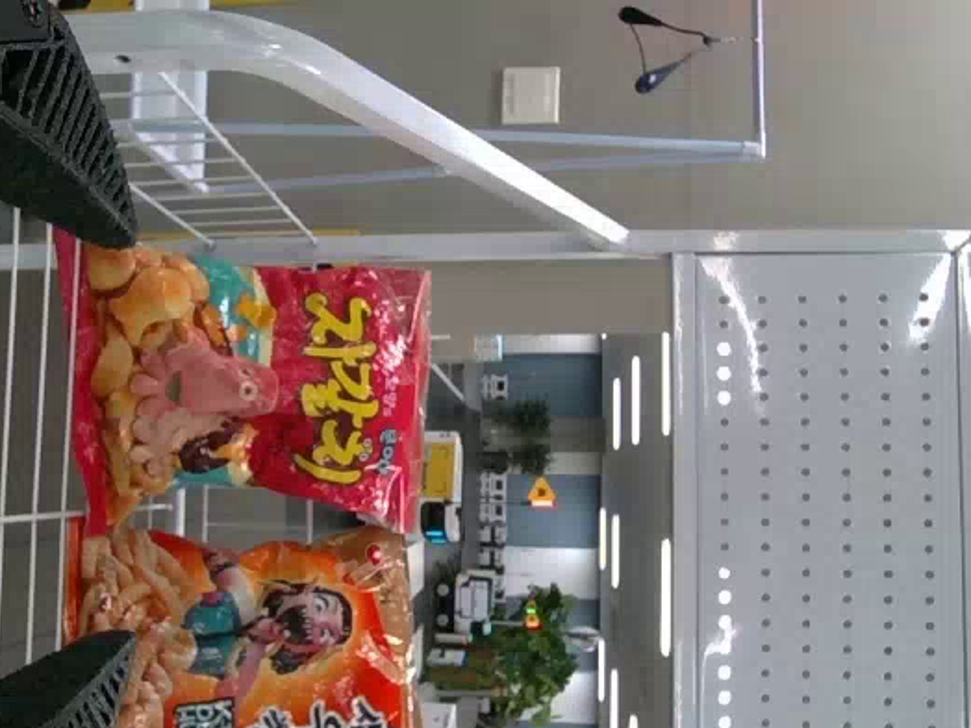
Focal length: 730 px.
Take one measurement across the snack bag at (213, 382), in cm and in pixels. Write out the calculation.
Actual size: about 21.6 cm
Edge pixels: (75, 383), (427, 381)
Apparent size = sqrt((427 - 75)^2 + (383 - 381)^2) = 352 px
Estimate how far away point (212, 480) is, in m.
0.437
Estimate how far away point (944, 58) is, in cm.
140.1
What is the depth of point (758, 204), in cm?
145.0
